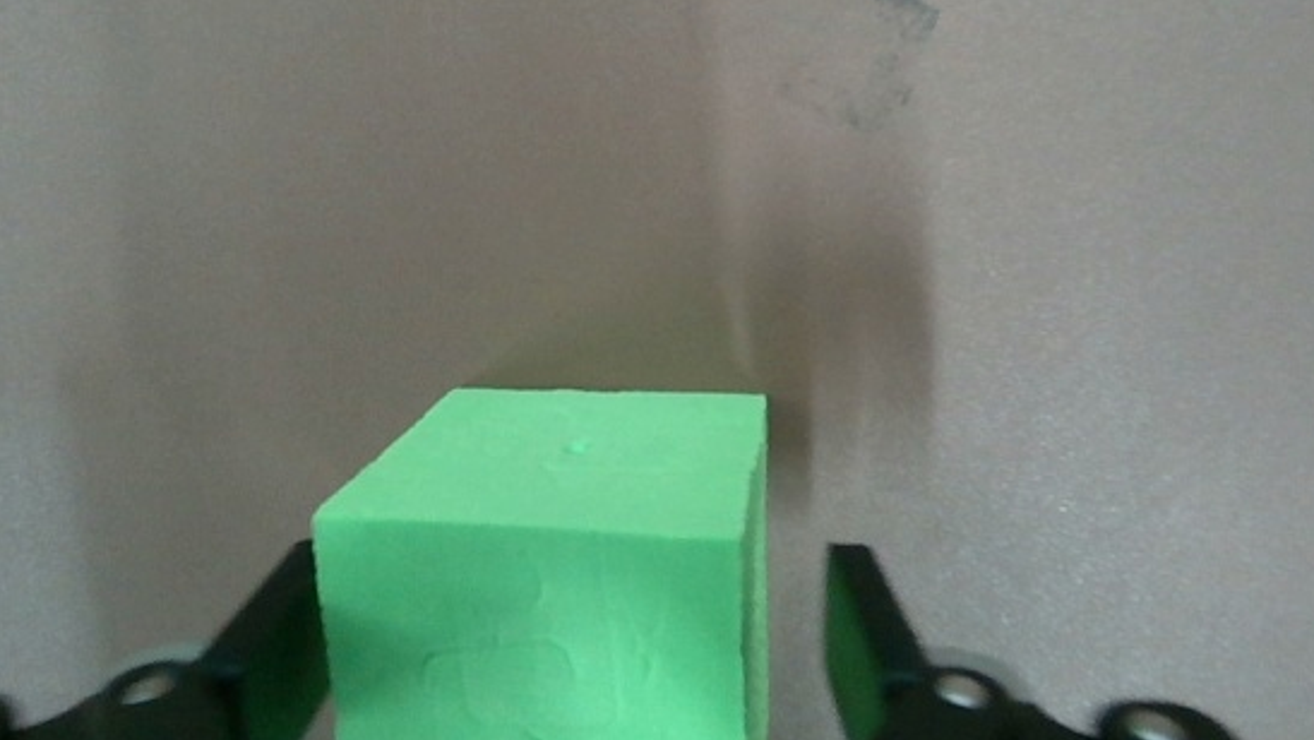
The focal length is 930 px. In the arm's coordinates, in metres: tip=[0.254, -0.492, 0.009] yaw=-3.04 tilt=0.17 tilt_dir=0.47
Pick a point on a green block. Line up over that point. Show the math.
Green block: pixel (548, 628)
Going straight down, the gripper lands at: (583, 607)
Offset right in the picture ~ 0.005 m, after correcting for the viewing angle (in raw pixels, the point is left of the landing spot)
Offset up in the picture ~ 0.022 m, after correcting for the viewing angle (in raw pixels, the point is below the landing spot)
Picture right, in the arm's axes = (cos(yaw), sin(yaw)) = (cos(-3.04), sin(-3.04)) = (-0.995, -0.101)
Picture up, in the arm's axes = (-sin(yaw), cos(yaw)) = (0.101, -0.995)
Move = offset right * picture right + offset up * picture up = 0.005 * (-0.995, -0.101) + 0.022 * (0.101, -0.995) = (-0.003, -0.022) m
Goal = tip + move = (0.254, -0.492) + (-0.003, -0.022) = (0.251, -0.514) m
Distance to move = sqrt((-0.003)**2 + (-0.022)**2) = 0.022 m
Lined up before the move (within 0.02 m)? 0.022 >= 0.02, so no
